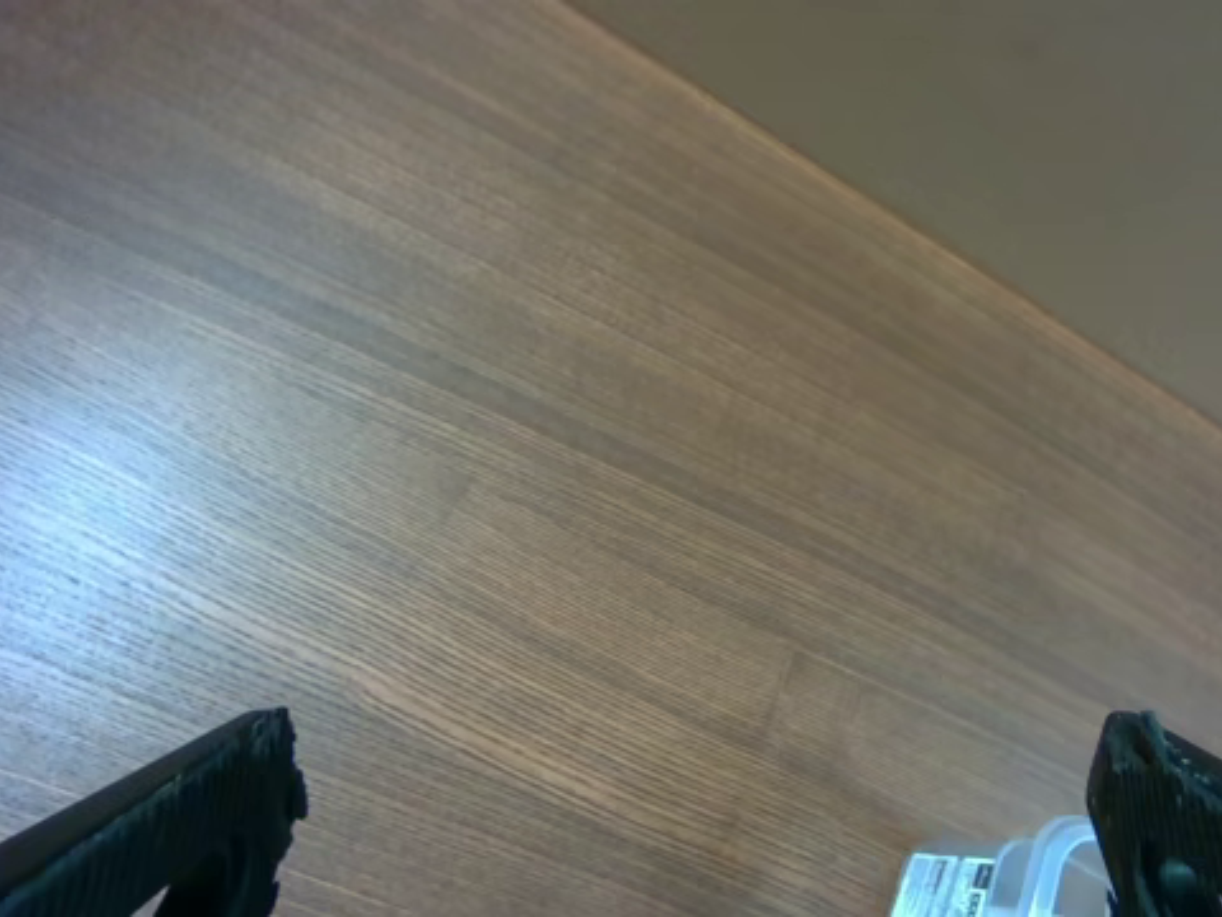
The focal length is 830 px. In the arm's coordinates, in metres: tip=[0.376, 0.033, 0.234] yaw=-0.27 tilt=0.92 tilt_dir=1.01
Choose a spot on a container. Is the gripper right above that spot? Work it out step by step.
Container: at (1034, 877)
Spot straight below the gripper: (456, 794)
Gap right in the image ≈ 0.183 m
Gap up in the image ≈ -0.024 m
Image right, in the arm's axes = (cos(yaw), sin(yaw)) = (cos(-0.27), sin(-0.27)) = (0.964, -0.267)
Image up, in the arm's axes = (-sin(yaw), cos(yaw)) = (0.267, 0.964)
Move = gap right × image right + gap up × image up = 0.183 × (0.964, -0.267) + (-0.024) × (0.267, 0.964) = (0.170, -0.072) m
Target = tip + move = (0.376, 0.033) + (0.170, -0.072) = (0.546, -0.039) m
Length of the move = √(0.170² + (-0.072)²) = 0.185 m
Lined up (within 0.02 m)? 0.185 ≥ 0.02, so no
